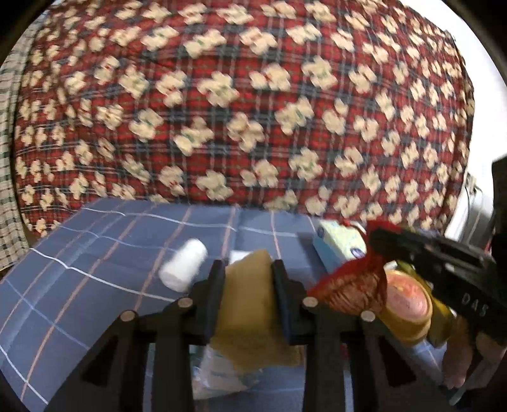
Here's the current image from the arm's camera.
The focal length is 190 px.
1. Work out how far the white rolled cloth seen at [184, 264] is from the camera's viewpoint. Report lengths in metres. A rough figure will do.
0.22 metres.
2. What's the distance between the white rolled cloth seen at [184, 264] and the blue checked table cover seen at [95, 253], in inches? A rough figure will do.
6 inches.
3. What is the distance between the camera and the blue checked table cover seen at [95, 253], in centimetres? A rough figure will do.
22 centimetres.
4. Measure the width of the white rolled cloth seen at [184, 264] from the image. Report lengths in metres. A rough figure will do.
0.04 metres.
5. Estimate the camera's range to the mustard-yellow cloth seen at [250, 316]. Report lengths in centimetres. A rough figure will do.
8 centimetres.
